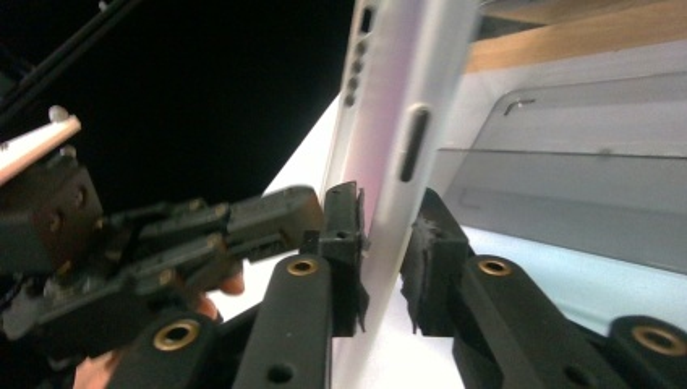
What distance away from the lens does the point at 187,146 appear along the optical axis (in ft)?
2.623

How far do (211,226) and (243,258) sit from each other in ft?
0.075

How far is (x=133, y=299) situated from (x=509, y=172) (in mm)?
284

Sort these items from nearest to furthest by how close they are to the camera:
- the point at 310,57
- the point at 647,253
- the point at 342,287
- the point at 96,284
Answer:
1. the point at 342,287
2. the point at 96,284
3. the point at 647,253
4. the point at 310,57

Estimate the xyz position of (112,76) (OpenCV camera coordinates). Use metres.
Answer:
(-0.460, -0.234, 0.698)

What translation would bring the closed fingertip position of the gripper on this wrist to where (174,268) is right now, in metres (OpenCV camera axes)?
(-0.077, 0.024, 0.030)

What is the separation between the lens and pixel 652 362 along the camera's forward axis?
1.97 inches

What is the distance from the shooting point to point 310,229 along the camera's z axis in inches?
6.02

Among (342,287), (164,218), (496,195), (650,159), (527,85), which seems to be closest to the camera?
(342,287)

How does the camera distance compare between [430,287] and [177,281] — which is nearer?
[430,287]

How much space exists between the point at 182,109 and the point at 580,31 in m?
0.733

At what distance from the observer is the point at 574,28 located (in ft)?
1.227

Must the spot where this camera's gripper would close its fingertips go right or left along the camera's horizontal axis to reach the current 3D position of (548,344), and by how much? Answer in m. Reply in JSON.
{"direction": "right", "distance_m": 0.021}

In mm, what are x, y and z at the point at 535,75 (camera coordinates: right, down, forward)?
(195, -120, 354)

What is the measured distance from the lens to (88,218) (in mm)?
159

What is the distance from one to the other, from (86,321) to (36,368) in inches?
1.13

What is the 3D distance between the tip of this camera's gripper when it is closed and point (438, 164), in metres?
0.264

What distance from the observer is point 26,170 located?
149mm

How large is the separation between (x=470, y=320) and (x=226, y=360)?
0.152ft

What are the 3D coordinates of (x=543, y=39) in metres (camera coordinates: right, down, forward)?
(0.228, -0.176, 0.398)

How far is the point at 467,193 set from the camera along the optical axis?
1.027 ft

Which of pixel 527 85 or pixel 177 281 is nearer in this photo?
pixel 177 281

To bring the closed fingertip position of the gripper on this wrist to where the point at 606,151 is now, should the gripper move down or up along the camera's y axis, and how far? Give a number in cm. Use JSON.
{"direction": "up", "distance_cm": 3.8}

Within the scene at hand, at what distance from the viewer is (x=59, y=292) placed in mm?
139

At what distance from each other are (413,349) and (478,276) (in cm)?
21.2

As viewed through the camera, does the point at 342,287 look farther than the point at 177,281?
No

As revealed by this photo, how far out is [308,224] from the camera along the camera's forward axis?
15.2cm
